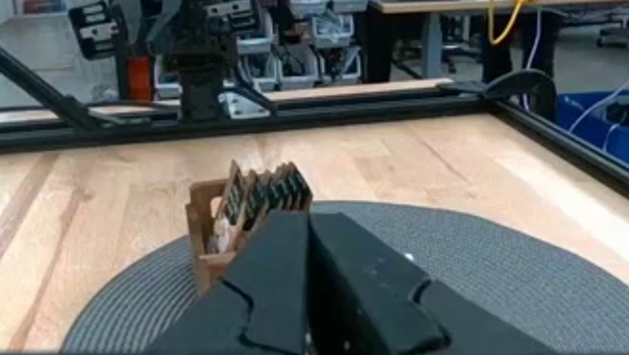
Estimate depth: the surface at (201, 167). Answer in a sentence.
From the lens, the surface at (201, 167) is about 0.659 m away.
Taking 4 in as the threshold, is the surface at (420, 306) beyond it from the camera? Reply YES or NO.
NO
